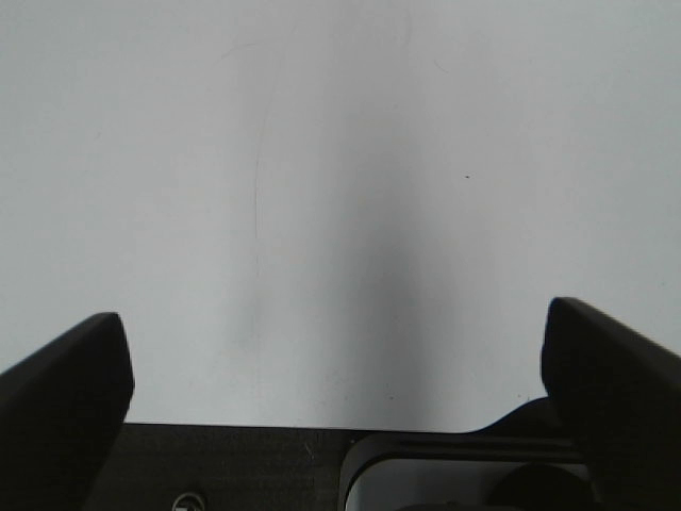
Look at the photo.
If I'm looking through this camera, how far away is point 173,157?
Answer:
33.4 centimetres
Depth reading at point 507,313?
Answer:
33.8 centimetres
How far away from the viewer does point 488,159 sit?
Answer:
34.9 centimetres
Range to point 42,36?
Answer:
33.7 centimetres
